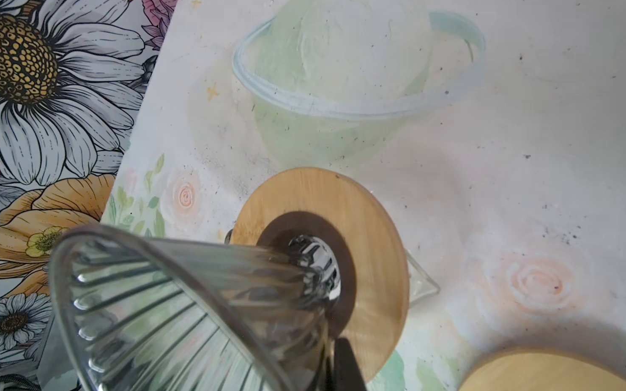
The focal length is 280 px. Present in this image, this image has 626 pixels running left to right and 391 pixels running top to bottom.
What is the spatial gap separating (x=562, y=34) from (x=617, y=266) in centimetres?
14.3

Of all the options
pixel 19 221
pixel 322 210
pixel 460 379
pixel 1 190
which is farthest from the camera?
pixel 19 221

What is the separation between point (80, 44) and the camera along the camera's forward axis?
427 millimetres

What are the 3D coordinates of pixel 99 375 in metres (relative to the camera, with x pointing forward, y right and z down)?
(0.111, -0.080, 0.063)

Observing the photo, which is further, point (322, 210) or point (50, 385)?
point (50, 385)

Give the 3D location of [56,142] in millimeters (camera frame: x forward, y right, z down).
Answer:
(463, -403, -79)

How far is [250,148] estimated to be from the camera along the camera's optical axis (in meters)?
0.331

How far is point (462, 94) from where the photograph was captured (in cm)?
21.3

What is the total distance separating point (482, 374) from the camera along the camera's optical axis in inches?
6.87

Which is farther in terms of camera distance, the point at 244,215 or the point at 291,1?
the point at 291,1

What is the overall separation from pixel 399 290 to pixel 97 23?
544 mm

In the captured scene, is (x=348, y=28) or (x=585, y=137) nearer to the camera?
(x=585, y=137)

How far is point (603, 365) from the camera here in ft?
0.534

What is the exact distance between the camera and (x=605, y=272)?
0.165 meters

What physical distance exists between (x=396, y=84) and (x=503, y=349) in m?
0.203

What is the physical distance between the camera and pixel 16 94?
406 mm

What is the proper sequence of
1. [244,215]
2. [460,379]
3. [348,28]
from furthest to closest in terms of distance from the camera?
[348,28] > [460,379] > [244,215]

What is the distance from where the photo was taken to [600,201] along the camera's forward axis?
6.62 inches

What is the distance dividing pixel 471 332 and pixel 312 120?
8.53 inches

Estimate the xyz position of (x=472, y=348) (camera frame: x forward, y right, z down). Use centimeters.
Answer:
(20.0, 11.5, 10.3)

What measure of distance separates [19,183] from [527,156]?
655 millimetres

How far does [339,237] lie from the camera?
0.134m

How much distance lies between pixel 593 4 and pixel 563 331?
197mm
